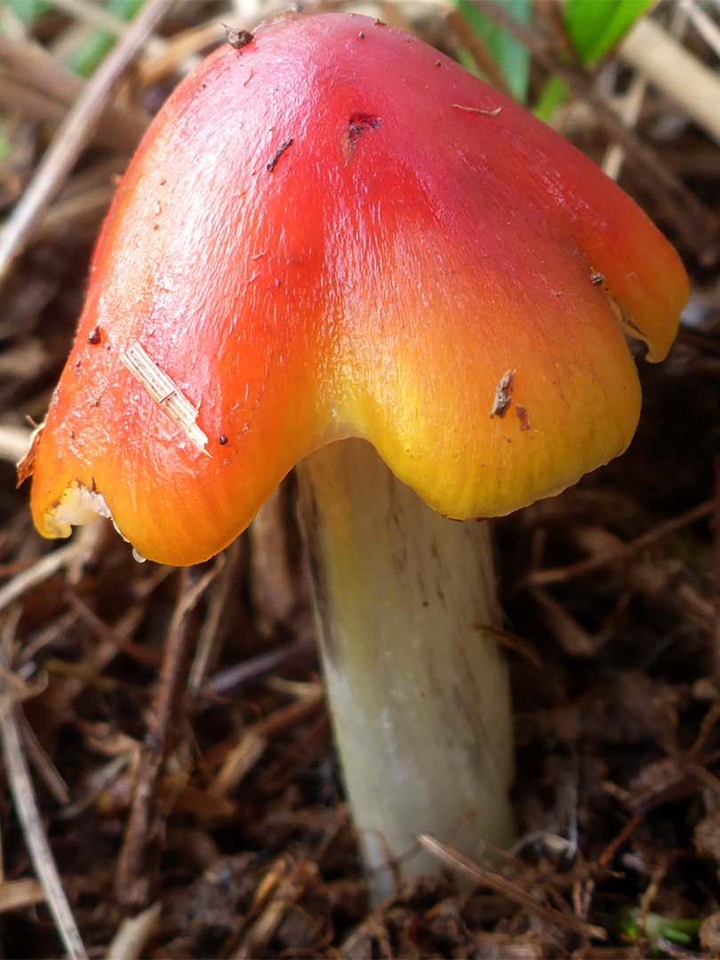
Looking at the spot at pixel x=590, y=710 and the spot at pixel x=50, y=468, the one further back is the spot at pixel x=590, y=710.
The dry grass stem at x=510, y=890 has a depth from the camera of 103 mm.
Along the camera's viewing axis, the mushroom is 86 mm out.
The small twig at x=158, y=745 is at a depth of 116 mm.
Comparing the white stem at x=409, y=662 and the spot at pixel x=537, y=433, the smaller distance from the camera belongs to the spot at pixel x=537, y=433.
